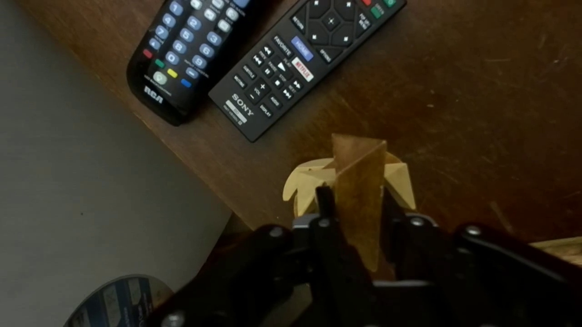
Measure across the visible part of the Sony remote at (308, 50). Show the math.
Real span: about 4.2 cm
Opposite edges: (280, 19), (328, 72)
Apparent span = sqrt((328 - 280)^2 + (72 - 19)^2) = 72 px
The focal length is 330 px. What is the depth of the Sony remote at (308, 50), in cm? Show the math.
Depth = focal length * real span / apparent span = 330 * 4.2 / 72 = 19.2 cm
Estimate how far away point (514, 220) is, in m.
0.243
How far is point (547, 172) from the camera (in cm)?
23.0
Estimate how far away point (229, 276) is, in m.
0.097
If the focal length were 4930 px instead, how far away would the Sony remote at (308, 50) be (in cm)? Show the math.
Depth = focal length * real span / apparent span = 4930 * 4.2 / 72 = 287.6 cm
